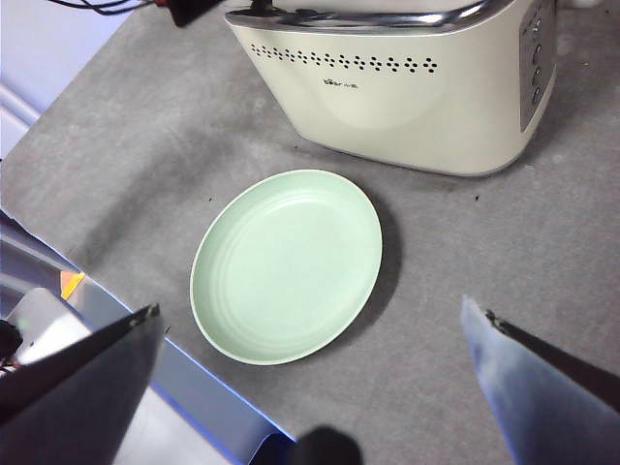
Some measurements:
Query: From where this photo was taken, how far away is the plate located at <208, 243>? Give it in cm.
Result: roughly 45.4 cm
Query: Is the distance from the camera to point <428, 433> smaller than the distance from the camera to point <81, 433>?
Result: no
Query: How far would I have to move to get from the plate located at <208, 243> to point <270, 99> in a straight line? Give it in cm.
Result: roughly 21.6 cm
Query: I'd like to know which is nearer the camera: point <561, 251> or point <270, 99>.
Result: point <561, 251>
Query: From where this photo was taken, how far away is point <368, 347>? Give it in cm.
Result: roughly 36.0 cm
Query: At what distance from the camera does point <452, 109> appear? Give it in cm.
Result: roughly 31.5 cm
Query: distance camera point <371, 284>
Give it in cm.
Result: roughly 35.6 cm
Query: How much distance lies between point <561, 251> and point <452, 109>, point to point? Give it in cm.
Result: roughly 13.9 cm
